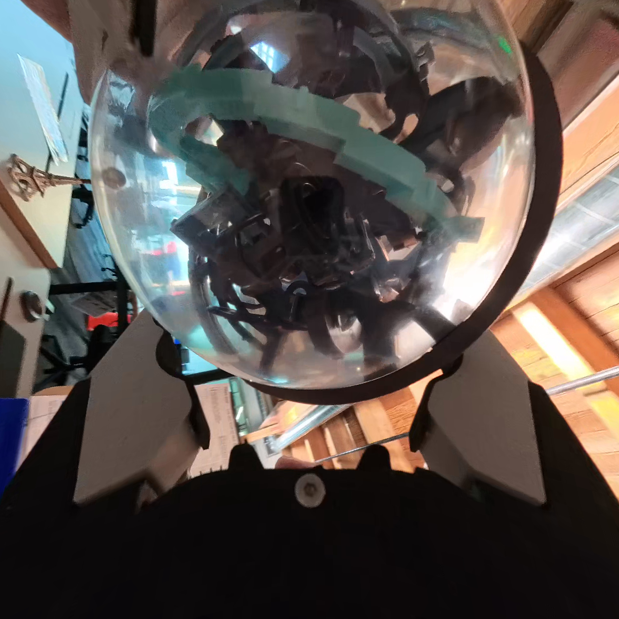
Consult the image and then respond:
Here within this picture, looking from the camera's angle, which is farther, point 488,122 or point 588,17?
point 588,17

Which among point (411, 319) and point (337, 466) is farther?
point (337, 466)

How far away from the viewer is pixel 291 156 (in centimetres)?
6.2

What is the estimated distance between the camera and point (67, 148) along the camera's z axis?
42.23 inches

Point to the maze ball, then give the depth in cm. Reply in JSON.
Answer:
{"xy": [308, 201], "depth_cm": 6.5}

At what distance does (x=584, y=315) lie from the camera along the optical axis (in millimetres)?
1715

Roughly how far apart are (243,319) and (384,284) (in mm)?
43

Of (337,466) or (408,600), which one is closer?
(408,600)

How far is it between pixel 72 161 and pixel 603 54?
2209mm

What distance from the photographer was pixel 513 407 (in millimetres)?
70

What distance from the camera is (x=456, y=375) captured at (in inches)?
3.13

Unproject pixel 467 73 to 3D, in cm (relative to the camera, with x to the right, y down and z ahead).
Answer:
(3.8, -5.7, 6.3)

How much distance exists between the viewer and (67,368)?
205.0 centimetres

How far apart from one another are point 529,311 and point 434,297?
2.106m

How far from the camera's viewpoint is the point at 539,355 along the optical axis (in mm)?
1960

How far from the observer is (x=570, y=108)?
1192 millimetres

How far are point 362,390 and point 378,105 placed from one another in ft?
0.271

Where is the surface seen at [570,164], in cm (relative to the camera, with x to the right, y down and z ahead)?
(128.5, -71.3, 128.0)
